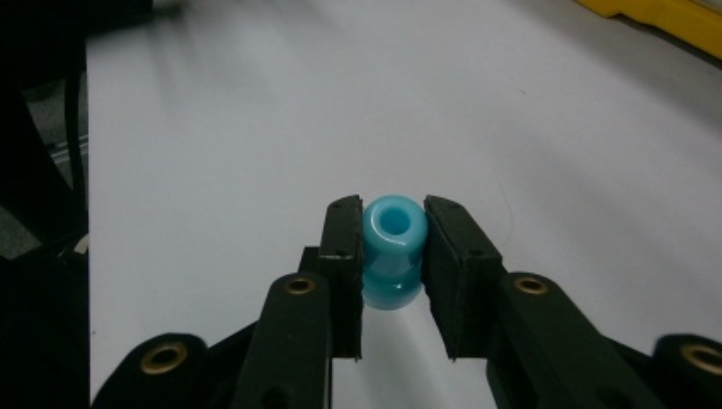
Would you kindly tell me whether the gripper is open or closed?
Closed around a small blue object.
How long would a straight line from the surface at 383,74 to the surface at 441,186 be, in millimeters? No need to be exact.
approx. 102 millimeters
What distance is the surface at 72,159 from the camera at, in millimeters? No need to be exact.
approx. 402 millimeters
Where along the depth axis is the small light-blue spool-shaped bead at 392,247, counting from the camera, in millimeters? No need to be exact.
approx. 92 millimeters
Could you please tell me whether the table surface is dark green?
No, it's white or pale grey.
If I drew a straight line from the small light-blue spool-shaped bead at 392,247 to the surface at 681,312, how long would it be, in millimeters? No need to be exact.
approx. 133 millimeters
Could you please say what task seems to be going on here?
The gripper seems to be picking up or placing a small blue object on a pale surface.
